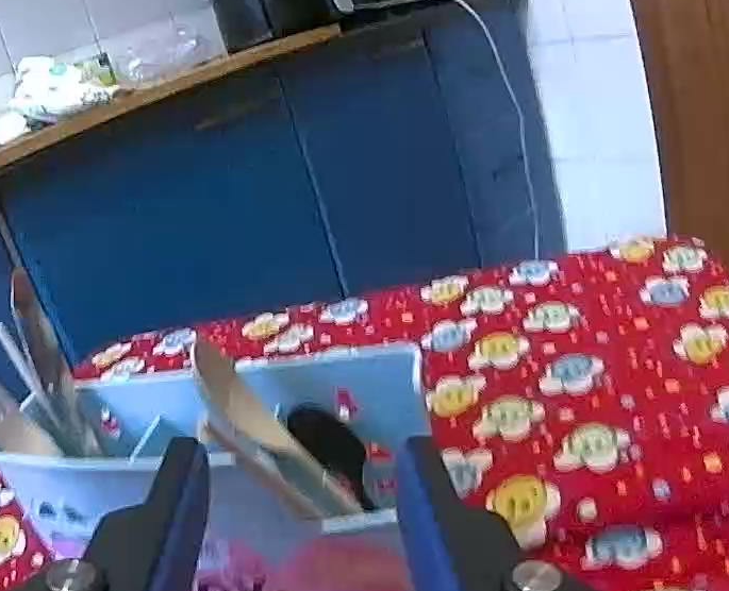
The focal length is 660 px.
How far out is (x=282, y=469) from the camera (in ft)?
0.84

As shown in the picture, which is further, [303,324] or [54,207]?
[54,207]

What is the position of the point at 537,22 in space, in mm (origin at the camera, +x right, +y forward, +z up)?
(423, 1420, 642)

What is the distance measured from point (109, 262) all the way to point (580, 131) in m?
1.16

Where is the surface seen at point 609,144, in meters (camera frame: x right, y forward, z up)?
(0.590, 1.457, 0.357)

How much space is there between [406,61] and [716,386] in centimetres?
96.4

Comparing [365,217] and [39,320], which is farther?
[365,217]

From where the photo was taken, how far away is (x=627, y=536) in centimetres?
27.6

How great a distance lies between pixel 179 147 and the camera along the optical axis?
2.749ft

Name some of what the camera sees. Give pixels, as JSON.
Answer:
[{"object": "pale wooden spoon", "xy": [254, 415]}]

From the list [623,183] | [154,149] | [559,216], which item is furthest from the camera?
[559,216]

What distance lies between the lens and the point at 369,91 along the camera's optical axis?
1.09 meters

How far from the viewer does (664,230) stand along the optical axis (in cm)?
147.1

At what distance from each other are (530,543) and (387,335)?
0.753ft

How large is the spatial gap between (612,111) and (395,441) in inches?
53.66

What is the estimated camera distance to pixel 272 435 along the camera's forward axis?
10.12 inches

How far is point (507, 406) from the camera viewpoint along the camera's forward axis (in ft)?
1.22

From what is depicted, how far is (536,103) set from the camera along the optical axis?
59.19 inches
